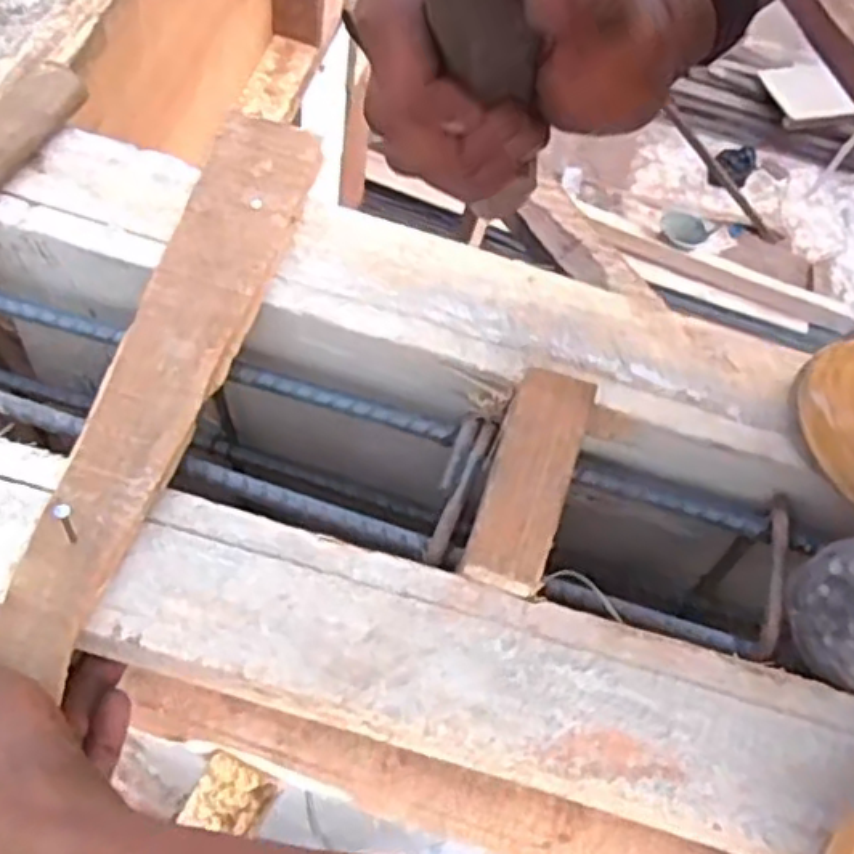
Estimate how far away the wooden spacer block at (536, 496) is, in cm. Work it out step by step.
Edges: (561, 372), (496, 588)
Physical size ~ 10.0 cm
Size in pixels = sqrt((561 - 496)**2 + (588 - 372)**2) = 226 px
Focal length ~ 910 px
Depth = focal length * physical size / size in pixels = 910 * 10.0 / 226 = 40.3 cm
